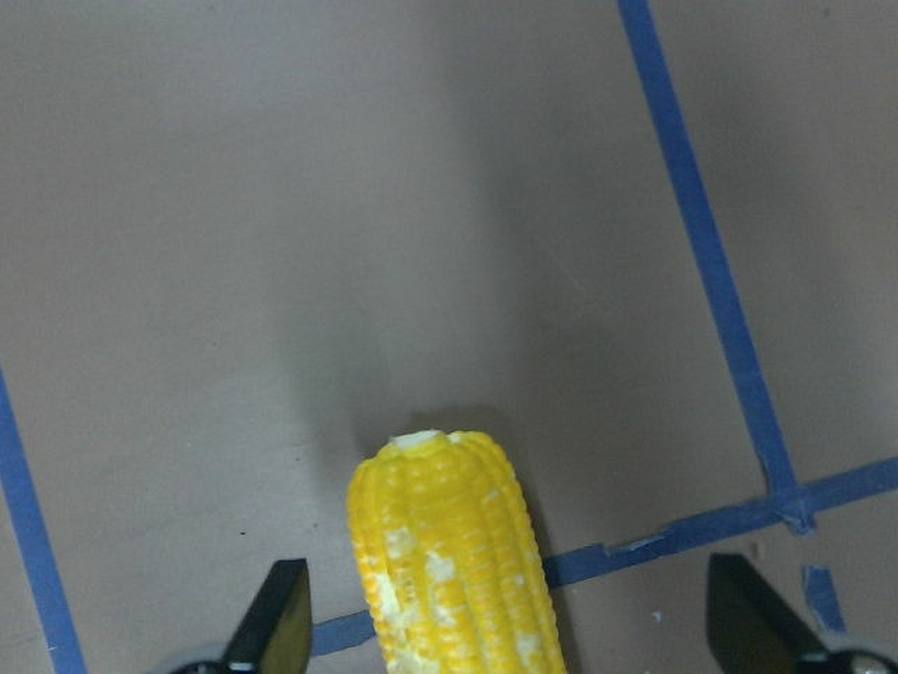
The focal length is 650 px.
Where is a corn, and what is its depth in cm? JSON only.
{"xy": [444, 544], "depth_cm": 16.7}
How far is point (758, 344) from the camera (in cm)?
18.2
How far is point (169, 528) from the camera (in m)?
0.184
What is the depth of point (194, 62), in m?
0.179
